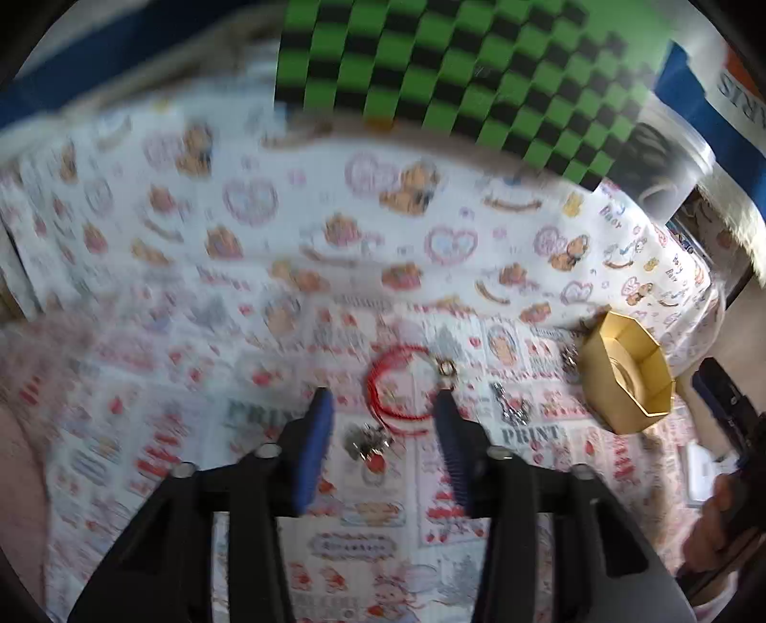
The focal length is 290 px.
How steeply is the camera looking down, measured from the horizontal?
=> around 48°
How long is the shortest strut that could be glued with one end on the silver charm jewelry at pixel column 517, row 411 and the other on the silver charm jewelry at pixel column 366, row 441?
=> around 8.4 centimetres
